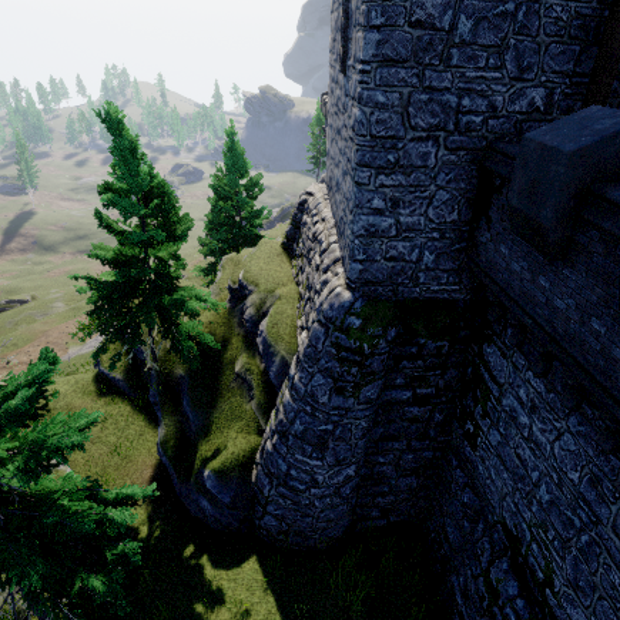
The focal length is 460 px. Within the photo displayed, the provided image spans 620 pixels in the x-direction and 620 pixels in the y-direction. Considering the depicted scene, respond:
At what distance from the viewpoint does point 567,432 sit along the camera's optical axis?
27.1 ft

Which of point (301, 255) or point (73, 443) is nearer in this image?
point (73, 443)

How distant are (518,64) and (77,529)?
1203 centimetres

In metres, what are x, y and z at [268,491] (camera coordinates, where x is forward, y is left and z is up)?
(13.50, 1.14, -5.27)

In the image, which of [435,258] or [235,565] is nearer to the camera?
[435,258]

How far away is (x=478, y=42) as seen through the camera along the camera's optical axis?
8.83 m

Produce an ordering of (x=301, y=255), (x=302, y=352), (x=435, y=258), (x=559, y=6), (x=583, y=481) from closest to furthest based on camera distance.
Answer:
(x=583, y=481), (x=559, y=6), (x=435, y=258), (x=302, y=352), (x=301, y=255)

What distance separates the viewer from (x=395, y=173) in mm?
10121

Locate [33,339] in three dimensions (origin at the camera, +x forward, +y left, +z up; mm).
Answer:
(49041, 27960, -3020)

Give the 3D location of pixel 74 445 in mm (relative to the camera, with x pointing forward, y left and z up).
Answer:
(8301, 4037, -2346)

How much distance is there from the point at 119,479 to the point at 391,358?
11.6 m

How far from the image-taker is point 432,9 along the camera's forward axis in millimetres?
8551

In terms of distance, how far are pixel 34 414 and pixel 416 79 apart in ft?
33.4

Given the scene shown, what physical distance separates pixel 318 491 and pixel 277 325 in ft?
18.3

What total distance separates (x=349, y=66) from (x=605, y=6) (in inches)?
215

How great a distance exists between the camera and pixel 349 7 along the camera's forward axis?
10980mm

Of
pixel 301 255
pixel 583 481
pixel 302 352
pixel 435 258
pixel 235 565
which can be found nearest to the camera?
pixel 583 481

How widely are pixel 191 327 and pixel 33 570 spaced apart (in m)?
9.65

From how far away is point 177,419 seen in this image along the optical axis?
17.0m

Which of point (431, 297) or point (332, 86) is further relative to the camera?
point (332, 86)

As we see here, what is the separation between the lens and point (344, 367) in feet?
38.0

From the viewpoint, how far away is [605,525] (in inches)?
293

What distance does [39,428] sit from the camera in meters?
8.62
